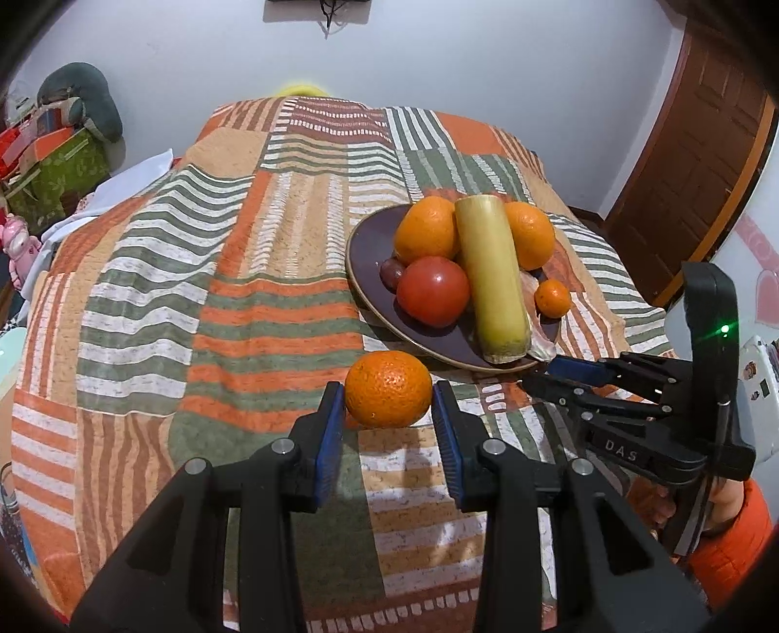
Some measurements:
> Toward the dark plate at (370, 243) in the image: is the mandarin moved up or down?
Up.
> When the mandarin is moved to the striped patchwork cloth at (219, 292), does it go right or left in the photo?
Left.
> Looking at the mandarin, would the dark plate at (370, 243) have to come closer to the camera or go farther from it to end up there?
Closer.
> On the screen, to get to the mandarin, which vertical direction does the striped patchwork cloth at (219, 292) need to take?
Down.
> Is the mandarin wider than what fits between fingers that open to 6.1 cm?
No.
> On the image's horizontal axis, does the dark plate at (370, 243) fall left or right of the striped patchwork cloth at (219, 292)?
Right.
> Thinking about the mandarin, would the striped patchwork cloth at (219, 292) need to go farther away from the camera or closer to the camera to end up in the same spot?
Closer.
